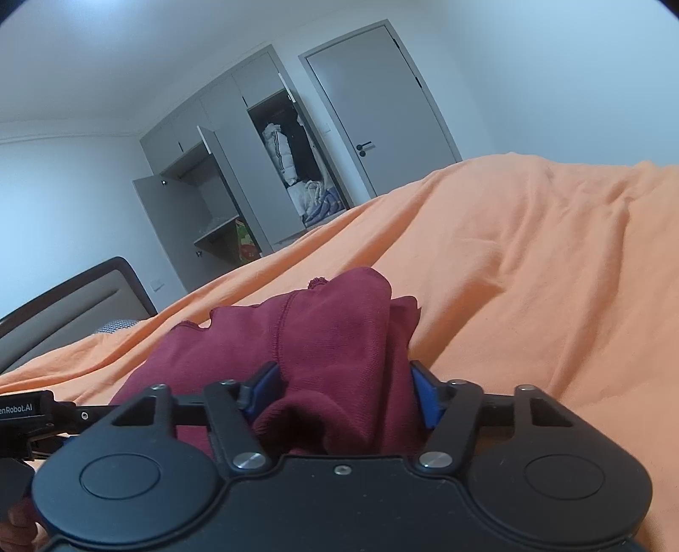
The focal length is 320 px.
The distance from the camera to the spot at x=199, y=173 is 327.6 centimeters.
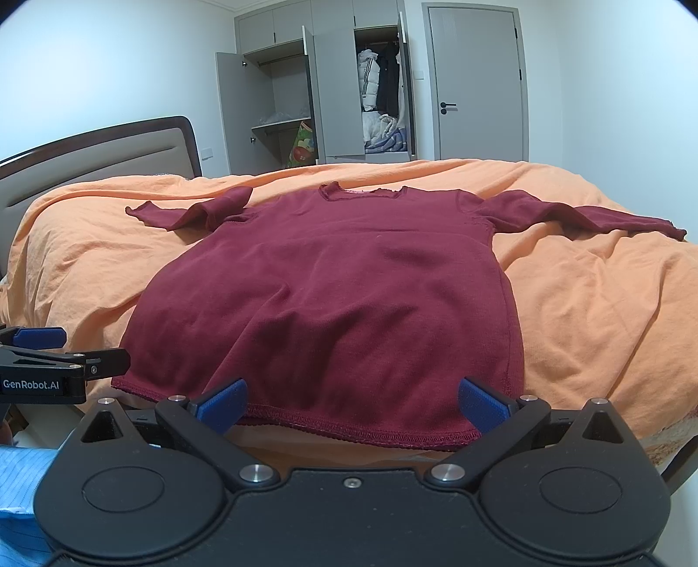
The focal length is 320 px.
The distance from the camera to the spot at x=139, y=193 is 67.5 centimeters.
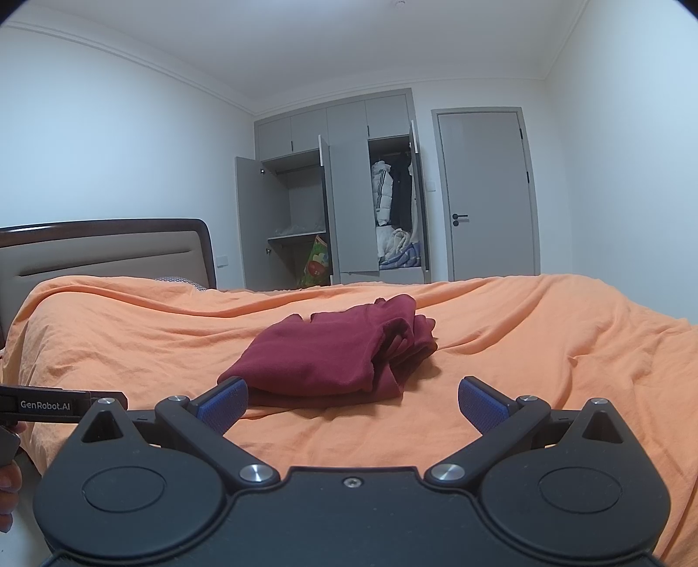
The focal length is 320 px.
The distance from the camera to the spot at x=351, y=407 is 31.5 centimeters.
